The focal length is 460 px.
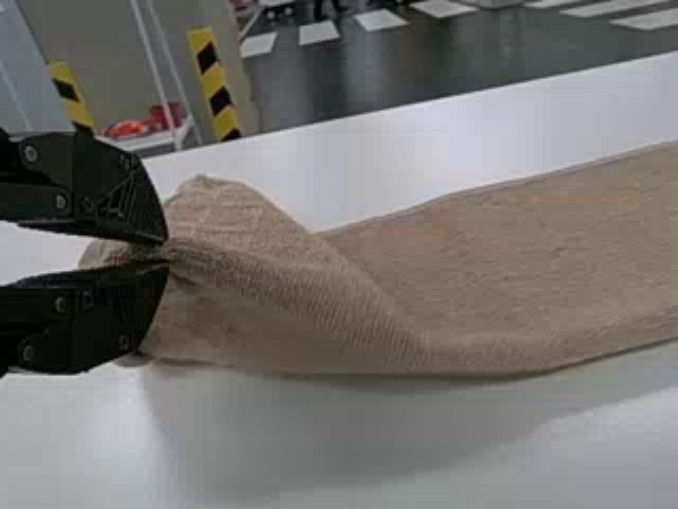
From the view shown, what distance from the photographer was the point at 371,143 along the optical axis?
0.47m

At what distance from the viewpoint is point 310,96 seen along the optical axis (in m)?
3.85

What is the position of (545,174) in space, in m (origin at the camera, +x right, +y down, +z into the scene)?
(0.148, -0.057, 0.335)

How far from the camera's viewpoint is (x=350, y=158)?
1.463 feet

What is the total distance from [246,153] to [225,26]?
206.5cm

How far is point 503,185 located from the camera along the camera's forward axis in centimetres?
32.9

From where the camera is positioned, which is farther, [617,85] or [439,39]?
[439,39]

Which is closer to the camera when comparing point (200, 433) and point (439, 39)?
point (200, 433)

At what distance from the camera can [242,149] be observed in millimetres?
516

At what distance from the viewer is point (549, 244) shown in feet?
0.88

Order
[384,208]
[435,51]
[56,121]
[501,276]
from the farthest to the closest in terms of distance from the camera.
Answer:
[435,51]
[56,121]
[384,208]
[501,276]

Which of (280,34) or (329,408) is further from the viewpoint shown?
(280,34)

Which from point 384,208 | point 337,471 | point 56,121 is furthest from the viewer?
point 56,121

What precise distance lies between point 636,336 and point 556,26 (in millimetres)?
5146

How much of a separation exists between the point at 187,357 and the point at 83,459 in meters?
0.07

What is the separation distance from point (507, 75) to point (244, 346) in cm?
365.2

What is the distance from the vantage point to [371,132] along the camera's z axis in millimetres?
494

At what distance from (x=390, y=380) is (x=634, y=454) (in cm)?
9.7

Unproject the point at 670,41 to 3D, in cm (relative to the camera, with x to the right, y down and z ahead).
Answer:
(241.4, -155.5, 339.7)

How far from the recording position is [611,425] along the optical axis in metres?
0.18

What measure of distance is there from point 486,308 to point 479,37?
16.688 ft

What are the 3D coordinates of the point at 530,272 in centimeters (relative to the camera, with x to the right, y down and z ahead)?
(10.4, 1.0, 25.4)

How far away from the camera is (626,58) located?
10.602 ft
